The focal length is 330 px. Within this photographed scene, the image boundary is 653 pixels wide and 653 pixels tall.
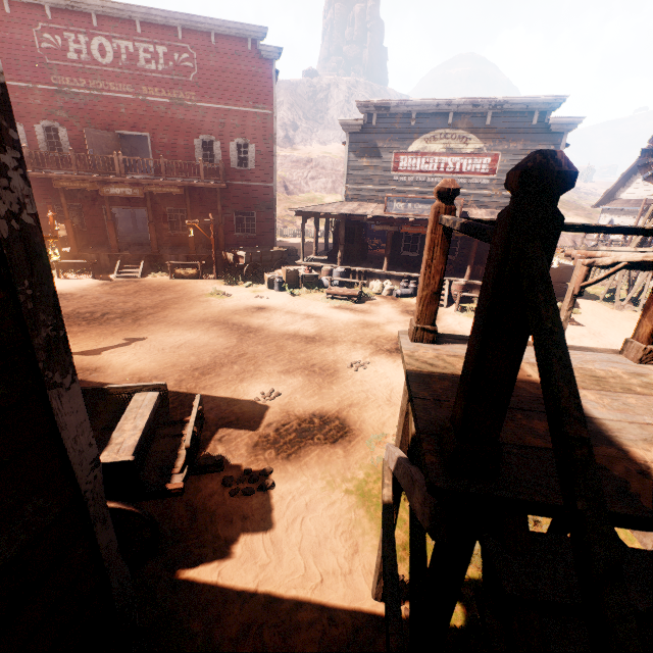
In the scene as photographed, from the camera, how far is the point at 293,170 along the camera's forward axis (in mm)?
55875

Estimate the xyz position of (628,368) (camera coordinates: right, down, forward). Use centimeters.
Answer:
(215, 30, 233)

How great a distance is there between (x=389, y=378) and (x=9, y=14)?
80.9 feet

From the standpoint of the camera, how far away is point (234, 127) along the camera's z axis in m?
19.5

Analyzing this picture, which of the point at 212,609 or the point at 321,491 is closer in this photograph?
the point at 212,609

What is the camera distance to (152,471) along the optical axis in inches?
167

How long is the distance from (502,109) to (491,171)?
253cm

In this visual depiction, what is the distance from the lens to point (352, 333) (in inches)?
456

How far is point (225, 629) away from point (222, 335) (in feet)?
27.0

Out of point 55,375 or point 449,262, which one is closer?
point 55,375

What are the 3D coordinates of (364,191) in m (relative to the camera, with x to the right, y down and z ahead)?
(2.07, -7.32, 17.67)

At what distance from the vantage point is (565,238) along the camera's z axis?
39.8 meters

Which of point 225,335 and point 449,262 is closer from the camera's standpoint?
point 225,335

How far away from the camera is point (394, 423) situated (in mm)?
6965

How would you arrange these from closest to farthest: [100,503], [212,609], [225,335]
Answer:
1. [100,503]
2. [212,609]
3. [225,335]

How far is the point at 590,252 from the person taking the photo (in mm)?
6305

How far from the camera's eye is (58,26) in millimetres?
16297

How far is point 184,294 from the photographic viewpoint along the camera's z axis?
14836mm

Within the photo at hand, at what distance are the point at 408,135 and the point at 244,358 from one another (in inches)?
552

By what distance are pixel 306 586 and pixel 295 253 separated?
2082 cm

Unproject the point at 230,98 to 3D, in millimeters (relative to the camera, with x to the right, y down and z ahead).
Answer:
(-5583, -13205, 18906)

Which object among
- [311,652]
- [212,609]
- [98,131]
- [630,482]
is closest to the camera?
[630,482]

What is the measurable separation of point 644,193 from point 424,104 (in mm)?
27423
